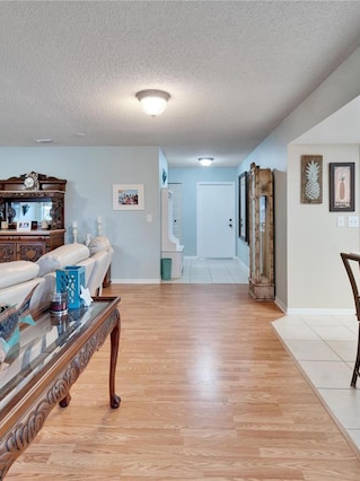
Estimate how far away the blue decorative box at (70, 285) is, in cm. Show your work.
Edge pixels: (70, 266), (70, 310)
Real size ≈ 25.0 cm
Apparent size = 310 − 266 = 44 px
Focal length ≈ 330 px
Distance from the camera = focal length × real size / apparent size = 330 × 25.0 / 44 = 187.5 cm
